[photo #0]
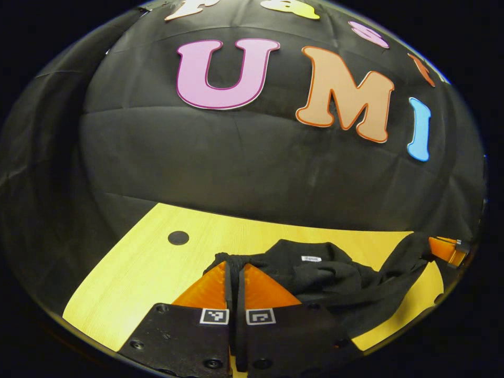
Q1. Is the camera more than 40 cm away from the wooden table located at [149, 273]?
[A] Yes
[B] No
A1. B

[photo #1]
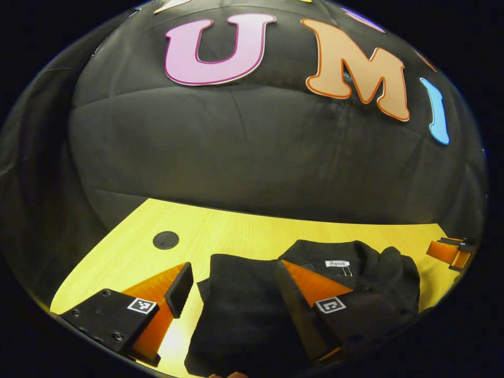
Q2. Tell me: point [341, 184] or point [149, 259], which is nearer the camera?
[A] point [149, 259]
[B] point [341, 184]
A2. A

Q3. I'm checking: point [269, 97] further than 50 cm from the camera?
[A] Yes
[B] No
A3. B

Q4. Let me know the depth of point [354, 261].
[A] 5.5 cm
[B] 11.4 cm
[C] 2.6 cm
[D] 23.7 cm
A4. D

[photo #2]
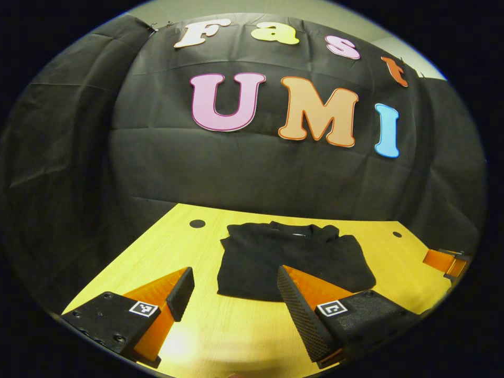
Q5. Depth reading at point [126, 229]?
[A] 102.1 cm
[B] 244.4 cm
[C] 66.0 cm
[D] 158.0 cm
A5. C

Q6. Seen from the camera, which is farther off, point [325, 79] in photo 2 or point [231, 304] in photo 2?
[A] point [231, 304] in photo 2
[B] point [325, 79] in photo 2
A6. B

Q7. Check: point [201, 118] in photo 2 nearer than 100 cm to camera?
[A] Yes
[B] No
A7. A

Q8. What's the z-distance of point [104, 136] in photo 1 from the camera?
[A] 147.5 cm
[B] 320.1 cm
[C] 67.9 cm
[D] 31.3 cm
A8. D

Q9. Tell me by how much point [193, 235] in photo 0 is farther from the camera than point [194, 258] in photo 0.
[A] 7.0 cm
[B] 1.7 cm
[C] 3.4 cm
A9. A

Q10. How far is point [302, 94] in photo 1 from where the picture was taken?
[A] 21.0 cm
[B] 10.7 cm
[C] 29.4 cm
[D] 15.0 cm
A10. C

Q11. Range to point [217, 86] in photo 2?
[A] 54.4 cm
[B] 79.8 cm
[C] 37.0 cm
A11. A

